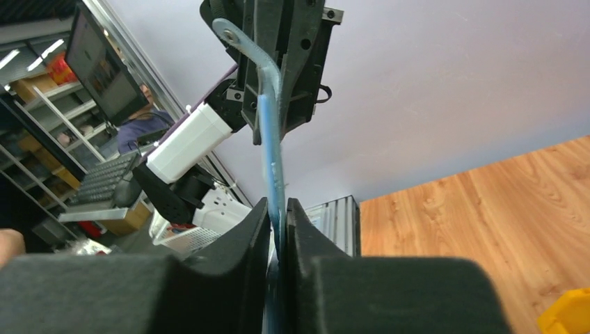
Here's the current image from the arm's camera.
The spot at pixel (467, 168) is it farther from camera than the spot at pixel (54, 186)?
Answer:
no
Distance from camera: which is greater, the spot at pixel (427, 135) or the spot at pixel (573, 199)?
Answer:
The more distant is the spot at pixel (427, 135).
the spot at pixel (189, 65) further from lens than the spot at pixel (56, 162)
Answer:
no
In the actual world, the spot at pixel (467, 168) is how far from the spot at pixel (56, 162)?
Answer:
It comes to 472.9 centimeters.
Determine whether the spot at pixel (35, 110) is located at a distance greater than 680 centimeters from the camera.
Answer:
no
